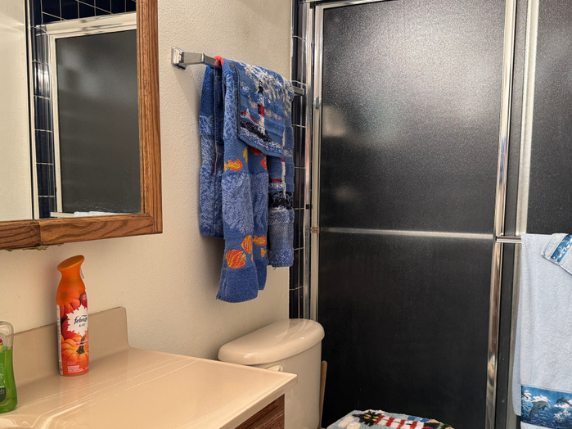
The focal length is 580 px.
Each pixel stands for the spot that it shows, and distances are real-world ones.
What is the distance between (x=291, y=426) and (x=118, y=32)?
1.13m

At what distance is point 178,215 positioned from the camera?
1.47m

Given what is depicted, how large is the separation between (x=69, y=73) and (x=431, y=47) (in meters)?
1.22

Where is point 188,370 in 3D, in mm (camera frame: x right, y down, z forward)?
(-188, 301, 1100)

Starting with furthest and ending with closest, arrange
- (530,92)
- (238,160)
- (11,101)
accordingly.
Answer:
1. (530,92)
2. (238,160)
3. (11,101)

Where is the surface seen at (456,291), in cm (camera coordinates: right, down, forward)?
(56, 25, 186)

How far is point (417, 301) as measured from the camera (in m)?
1.92

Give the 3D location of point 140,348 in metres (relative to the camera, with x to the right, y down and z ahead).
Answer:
(-0.33, 0.31, 1.31)

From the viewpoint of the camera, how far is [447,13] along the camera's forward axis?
1.87m

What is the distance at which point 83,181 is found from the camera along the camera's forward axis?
3.53 feet

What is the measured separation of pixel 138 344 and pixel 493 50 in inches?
53.2

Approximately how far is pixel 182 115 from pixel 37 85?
506 millimetres

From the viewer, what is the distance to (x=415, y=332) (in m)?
1.93

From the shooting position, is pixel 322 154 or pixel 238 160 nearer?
pixel 238 160

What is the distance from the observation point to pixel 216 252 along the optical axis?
1615mm

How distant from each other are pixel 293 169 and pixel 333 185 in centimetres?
34

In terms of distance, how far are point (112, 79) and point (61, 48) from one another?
12 centimetres

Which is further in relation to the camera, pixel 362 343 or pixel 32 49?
pixel 362 343

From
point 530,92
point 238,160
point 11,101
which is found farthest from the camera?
point 530,92

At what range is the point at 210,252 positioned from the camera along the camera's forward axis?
5.23 ft

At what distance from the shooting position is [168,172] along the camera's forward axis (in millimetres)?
1421

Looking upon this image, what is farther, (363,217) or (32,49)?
(363,217)

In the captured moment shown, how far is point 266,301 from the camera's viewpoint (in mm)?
1885
